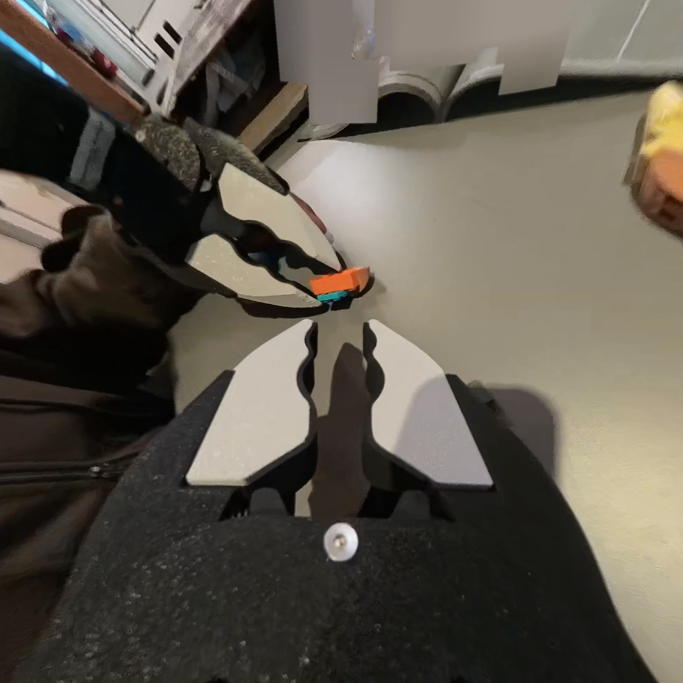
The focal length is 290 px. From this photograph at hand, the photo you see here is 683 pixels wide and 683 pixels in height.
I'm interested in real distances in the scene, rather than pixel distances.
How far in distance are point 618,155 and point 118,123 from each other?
0.257 meters

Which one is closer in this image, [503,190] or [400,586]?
[400,586]

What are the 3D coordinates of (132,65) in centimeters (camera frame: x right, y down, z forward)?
(-271.9, -357.8, 372.1)

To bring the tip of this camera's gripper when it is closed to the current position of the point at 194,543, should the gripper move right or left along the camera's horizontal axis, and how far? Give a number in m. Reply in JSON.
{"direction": "left", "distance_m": 0.025}

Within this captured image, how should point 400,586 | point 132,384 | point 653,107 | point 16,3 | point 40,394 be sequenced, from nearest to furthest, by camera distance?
point 400,586 < point 653,107 < point 40,394 < point 132,384 < point 16,3

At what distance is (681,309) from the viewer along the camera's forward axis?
0.106 meters

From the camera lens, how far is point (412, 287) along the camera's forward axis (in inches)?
6.85

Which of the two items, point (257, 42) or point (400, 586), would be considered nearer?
point (400, 586)

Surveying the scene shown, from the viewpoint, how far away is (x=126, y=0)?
3.610 m

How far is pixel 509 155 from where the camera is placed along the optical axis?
16.5 cm

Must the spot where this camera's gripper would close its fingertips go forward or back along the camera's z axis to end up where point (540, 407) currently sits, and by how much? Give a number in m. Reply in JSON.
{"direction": "back", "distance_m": 0.024}

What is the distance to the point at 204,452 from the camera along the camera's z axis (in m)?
0.068

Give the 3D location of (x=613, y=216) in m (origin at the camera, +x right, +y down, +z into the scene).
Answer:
(0.121, -0.055, 0.127)

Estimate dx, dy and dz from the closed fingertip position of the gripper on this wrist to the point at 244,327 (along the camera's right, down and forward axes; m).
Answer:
(-0.088, -0.005, 0.115)

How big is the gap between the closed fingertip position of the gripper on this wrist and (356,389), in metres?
0.048

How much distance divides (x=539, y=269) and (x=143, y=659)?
0.175m

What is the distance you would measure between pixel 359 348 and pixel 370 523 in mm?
132

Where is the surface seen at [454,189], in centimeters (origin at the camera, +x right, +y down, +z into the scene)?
(7.1, -9.5, 17.9)

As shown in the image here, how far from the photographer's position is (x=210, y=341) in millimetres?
284

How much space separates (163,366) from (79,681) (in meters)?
0.349

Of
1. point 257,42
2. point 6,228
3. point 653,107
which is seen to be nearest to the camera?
point 653,107

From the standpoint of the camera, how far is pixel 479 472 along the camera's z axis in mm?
66

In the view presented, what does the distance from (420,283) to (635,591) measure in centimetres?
14.8

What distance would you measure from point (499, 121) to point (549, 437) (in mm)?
184

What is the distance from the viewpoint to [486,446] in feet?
0.236

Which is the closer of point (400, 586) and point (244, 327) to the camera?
point (400, 586)

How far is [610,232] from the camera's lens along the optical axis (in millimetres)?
126
